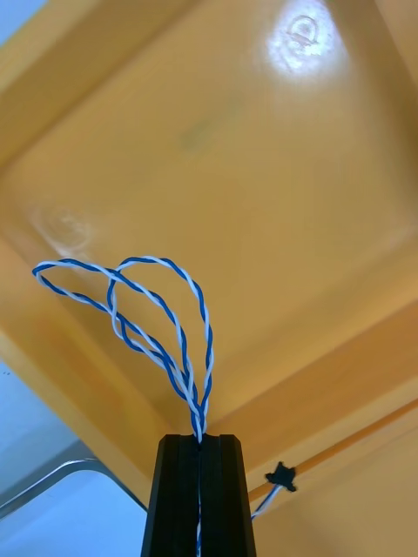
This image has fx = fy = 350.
Is it the surface at (383, 120) or the surface at (403, 466) that's closer to the camera? the surface at (383, 120)
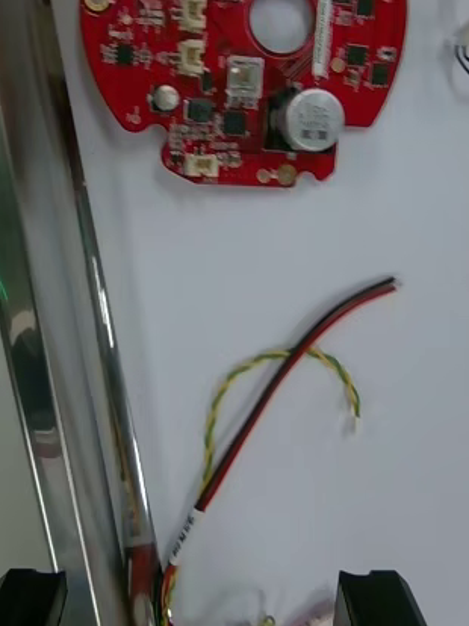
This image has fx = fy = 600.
Is it the round red circuit board seen at (247, 12) or the surface at (388, 235) that's closer to the camera? the round red circuit board seen at (247, 12)
